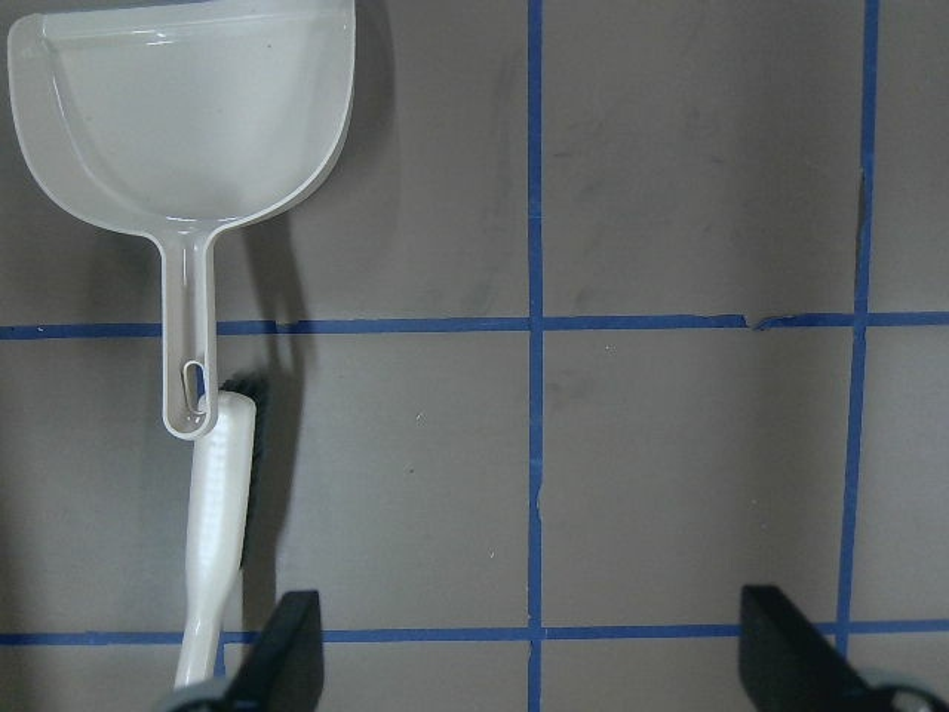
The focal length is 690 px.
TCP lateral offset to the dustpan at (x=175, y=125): left 8.9 in
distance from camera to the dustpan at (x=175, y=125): 18.9 in
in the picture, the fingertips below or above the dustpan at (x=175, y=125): below
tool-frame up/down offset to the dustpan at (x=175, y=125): up 7.3 in
